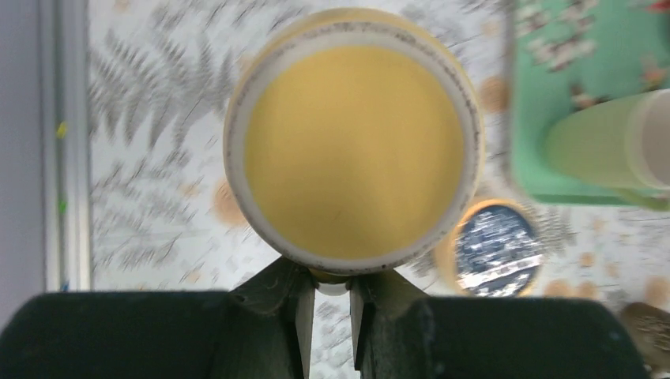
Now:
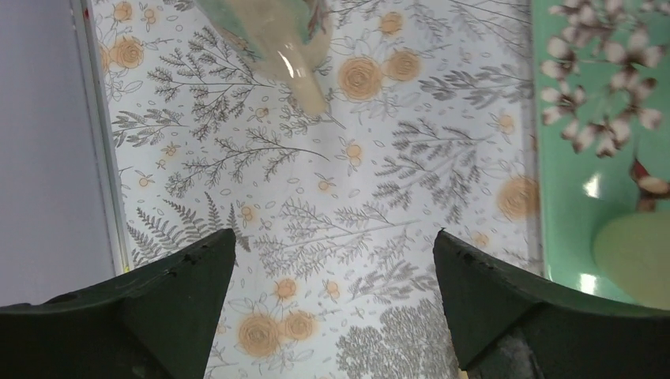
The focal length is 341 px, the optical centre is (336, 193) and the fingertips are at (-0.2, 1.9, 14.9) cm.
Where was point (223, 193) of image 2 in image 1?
[223, 34]
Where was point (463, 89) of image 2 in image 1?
out of view
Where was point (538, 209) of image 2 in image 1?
[506, 108]
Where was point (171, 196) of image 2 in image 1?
[158, 25]
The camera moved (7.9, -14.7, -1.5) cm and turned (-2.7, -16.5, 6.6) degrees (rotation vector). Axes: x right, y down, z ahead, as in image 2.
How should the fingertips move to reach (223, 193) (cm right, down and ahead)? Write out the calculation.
Match in image 1: (223, 34)
Lens distortion: small
With the camera's turn undone = (223, 34) rotated by (2.7, 16.5, -6.6) degrees = (306, 32)
Shift in y = 32 - 193 = -161 px
Pixels from centre = 32 - 193 = -161 px
Depth = (focal length * move down - pixels from centre * move ahead) / shift = (341 * (-14.7) - (-161) * (-1.5)) / (-161) = (-5012.7 - 241.5) / (-161) = -5254.2 / (-161) = 32.6 cm
Right of the camera = (x - centre x) * depth / focal length = (223 - 336) * 32.6 / 341 = -10.8 cm
Down from the camera = (y - centre y) * depth / focal length = (193 - 193) * 32.6 / 341 = 0.0 cm
Offset = (right, down, depth) - fingertips = (-10.8, 0.0, 32.6) - (-0.2, 1.9, 14.9) = (-10.6, -1.9, 17.7) cm
Would the fingertips close on that exact spot? no
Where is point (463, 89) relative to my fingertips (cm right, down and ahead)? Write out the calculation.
Match in image 1: out of view, so can't triangulate
Depth ≈ 30.3 cm
Right of the camera = (x - centre x) * depth / focal length = (463 - 336) * 30.3 / 341 = 11.3 cm
Down from the camera = (y - centre y) * depth / focal length = (89 - 193) * 30.3 / 341 = -9.2 cm
Offset = (right, down, depth) - fingertips = (11.3, -9.2, 30.3) - (-0.2, 1.9, 14.9) = (11.5, -11.1, 15.4) cm
Would the fingertips close on that exact spot? no
